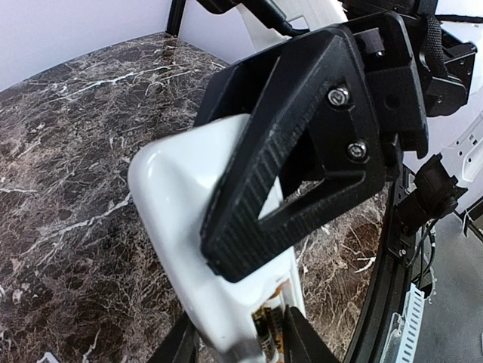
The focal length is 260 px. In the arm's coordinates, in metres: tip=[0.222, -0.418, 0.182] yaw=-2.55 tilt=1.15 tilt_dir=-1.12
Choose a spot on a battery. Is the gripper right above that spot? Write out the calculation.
Battery: pixel (266, 333)
Going straight down, the gripper lands at: (241, 319)
Offset right in the image ≈ 0.009 m
Offset up in the image ≈ -0.006 m
Image right, in the arm's axes = (cos(yaw), sin(yaw)) = (cos(-2.55), sin(-2.55)) = (-0.830, -0.558)
Image up, in the arm's axes = (-sin(yaw), cos(yaw)) = (0.558, -0.830)
Move = offset right * image right + offset up * image up = 0.009 * (-0.830, -0.558) + (-0.006) * (0.558, -0.830) = (-0.011, 0.000) m
New position = tip + move = (0.222, -0.418) + (-0.011, 0.000) = (0.211, -0.418) m
Distance to move = sqrt((-0.011)^2 + 0.000^2) = 0.011 m
Lined up (within 0.02 m)? 0.011 < 0.02, so yes
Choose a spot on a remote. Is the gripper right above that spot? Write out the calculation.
Remote: pixel (177, 219)
Going straight down, the gripper lands at: (241, 319)
Offset right in the image ≈ -0.031 m
Offset up in the image ≈ 0.015 m
Image right, in the arm's axes = (cos(yaw), sin(yaw)) = (cos(-2.55), sin(-2.55)) = (-0.830, -0.558)
Image up, in the arm's axes = (-sin(yaw), cos(yaw)) = (0.558, -0.830)
Move = offset right * image right + offset up * image up = -0.031 * (-0.830, -0.558) + 0.015 * (0.558, -0.830) = (0.034, 0.005) m
New position = tip + move = (0.222, -0.418) + (0.034, 0.005) = (0.256, -0.413) m
Distance to move = sqrt(0.034^2 + 0.005^2) = 0.034 m
Lined up (within 0.02 m)? 0.034 >= 0.02, so no
